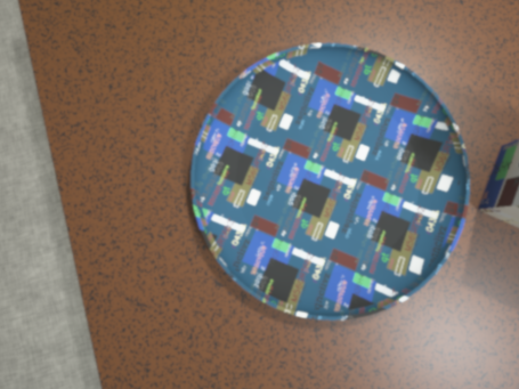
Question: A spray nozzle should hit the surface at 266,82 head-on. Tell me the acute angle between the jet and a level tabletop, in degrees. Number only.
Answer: 59

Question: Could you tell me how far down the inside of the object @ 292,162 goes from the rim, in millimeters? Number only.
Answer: 23

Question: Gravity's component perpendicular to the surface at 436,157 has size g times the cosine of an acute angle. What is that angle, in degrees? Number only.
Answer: 27

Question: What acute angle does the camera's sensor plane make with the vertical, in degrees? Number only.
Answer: 84

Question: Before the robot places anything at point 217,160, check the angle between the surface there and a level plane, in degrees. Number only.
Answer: 28

